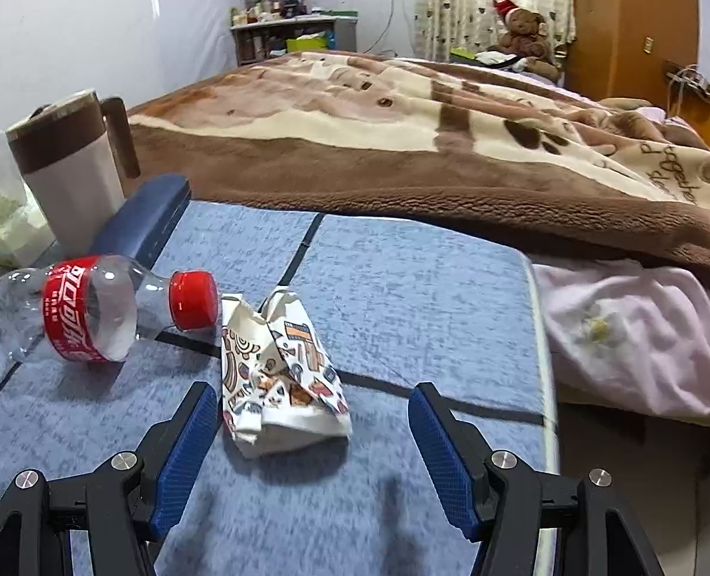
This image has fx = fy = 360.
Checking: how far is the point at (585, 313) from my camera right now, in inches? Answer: The camera is 13.1 inches from the point at (585, 313).
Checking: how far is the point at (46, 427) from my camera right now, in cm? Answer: It's roughly 13.8 centimetres from the lens.
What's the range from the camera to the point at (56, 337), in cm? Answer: I'd say 13.2 centimetres.
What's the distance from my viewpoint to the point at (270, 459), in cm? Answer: It's about 14.5 centimetres away.
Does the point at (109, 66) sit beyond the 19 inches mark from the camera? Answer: Yes
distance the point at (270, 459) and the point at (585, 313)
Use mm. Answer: roughly 349 millimetres
